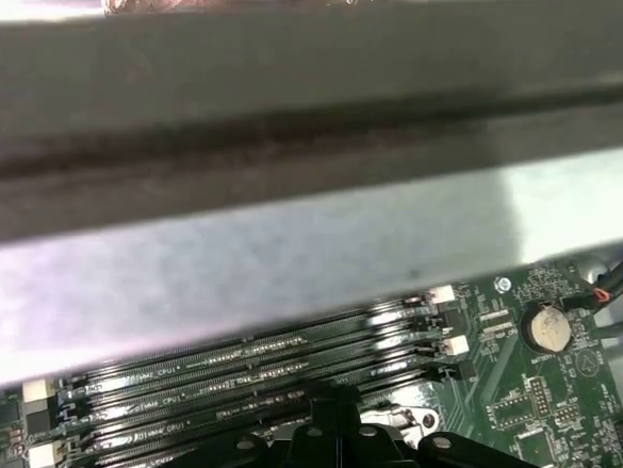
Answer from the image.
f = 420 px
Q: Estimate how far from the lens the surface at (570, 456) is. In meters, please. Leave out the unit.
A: 0.18
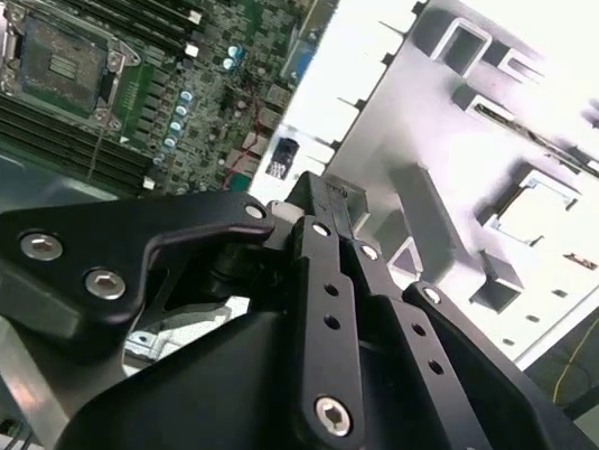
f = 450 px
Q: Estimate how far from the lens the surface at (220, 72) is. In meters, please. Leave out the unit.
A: 0.32
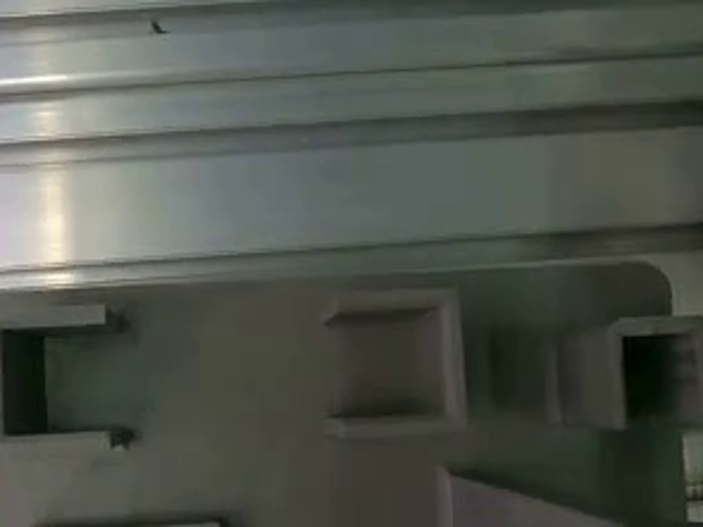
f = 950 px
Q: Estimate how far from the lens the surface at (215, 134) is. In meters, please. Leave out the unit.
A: 0.30
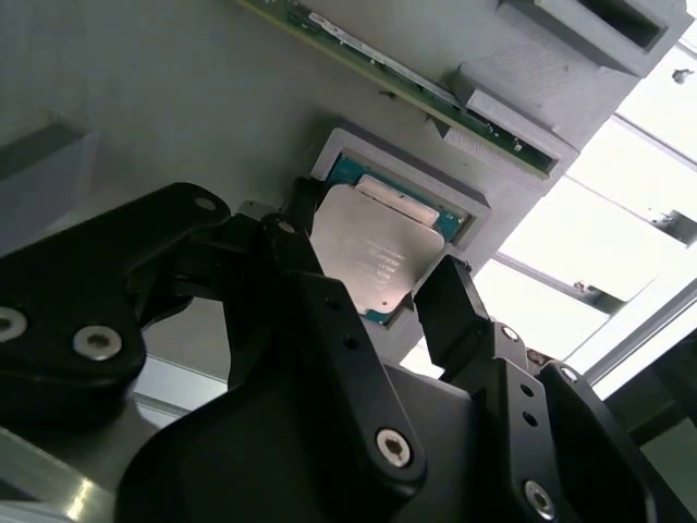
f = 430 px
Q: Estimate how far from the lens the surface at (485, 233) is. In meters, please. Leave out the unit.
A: 0.16
